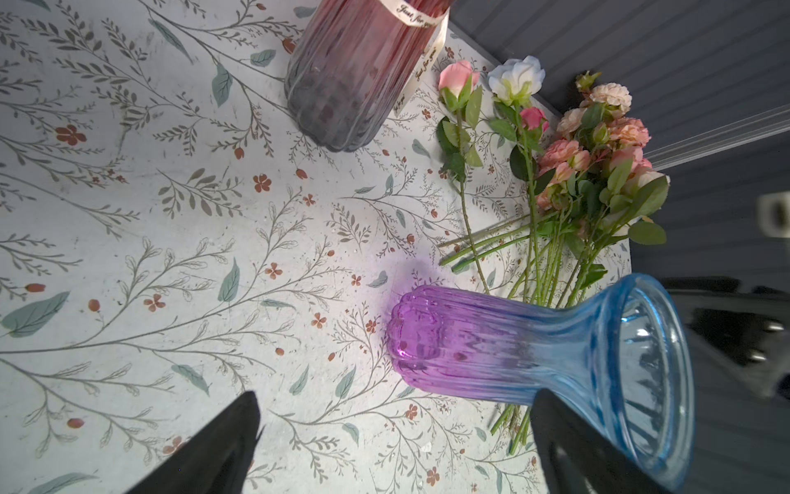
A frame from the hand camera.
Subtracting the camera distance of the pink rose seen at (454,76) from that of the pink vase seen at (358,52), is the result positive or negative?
Negative.

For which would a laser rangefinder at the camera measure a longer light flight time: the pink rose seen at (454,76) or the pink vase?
The pink rose.

